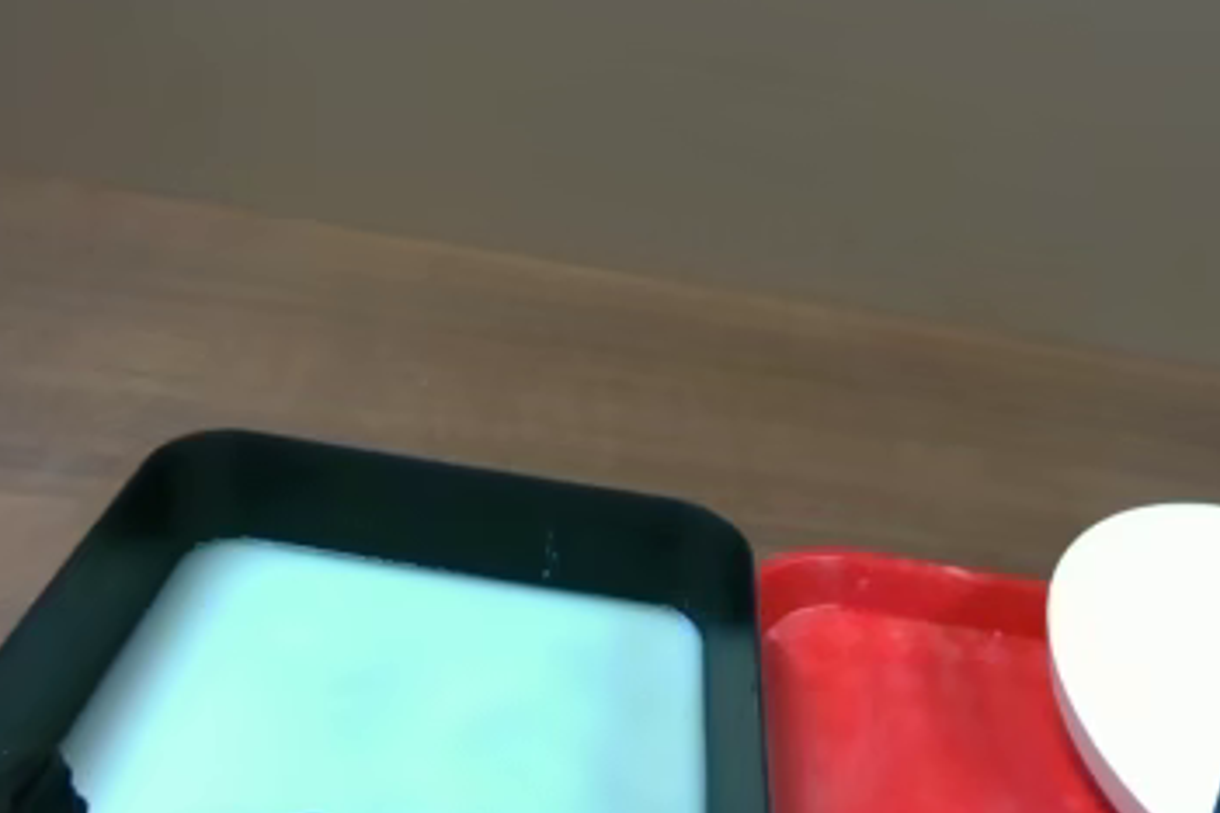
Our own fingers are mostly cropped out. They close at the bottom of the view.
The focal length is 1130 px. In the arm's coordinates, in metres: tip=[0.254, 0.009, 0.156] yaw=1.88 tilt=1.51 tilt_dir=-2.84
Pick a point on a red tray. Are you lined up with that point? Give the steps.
Red tray: at (908, 783)
Spot straight below the gripper: below the picture
Gap right in the picture ~ 0.105 m
Gap up in the picture ~ 0.165 m
Picture right, in the arm's axes = (cos(yaw), sin(yaw)) = (cos(1.88), sin(1.88)) = (-0.304, 0.953)
Picture up, in the arm's axes = (-sin(yaw), cos(yaw)) = (-0.953, -0.304)
Move = gap right * picture right + gap up * picture up = 0.105 * (-0.304, 0.953) + 0.165 * (-0.953, -0.304) = (-0.189, 0.050) m
New position = tip + move = (0.254, 0.009) + (-0.189, 0.050) = (0.065, 0.059) m
Length of the move = sqrt((-0.189)**2 + 0.050**2) = 0.196 m
Lined up (within 0.02 m)? 0.196 >= 0.02, so no
